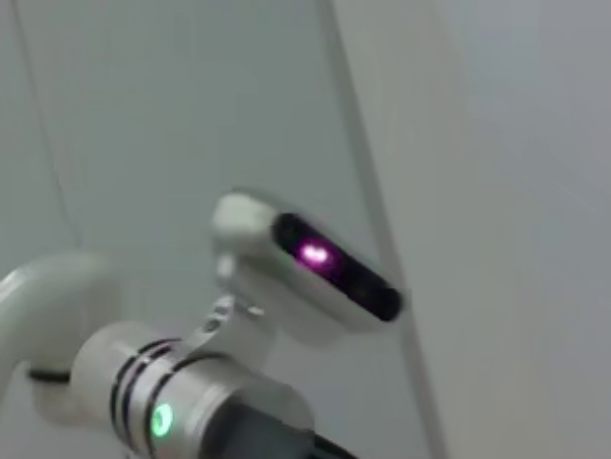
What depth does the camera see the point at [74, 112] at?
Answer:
around 1.234 m
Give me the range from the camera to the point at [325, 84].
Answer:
around 1.285 m
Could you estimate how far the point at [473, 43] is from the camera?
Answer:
around 0.985 m
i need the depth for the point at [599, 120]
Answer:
around 0.835 m
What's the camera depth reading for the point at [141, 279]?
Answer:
around 1.239 m
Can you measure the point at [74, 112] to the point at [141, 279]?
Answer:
around 0.182 m
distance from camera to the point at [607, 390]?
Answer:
around 0.919 m
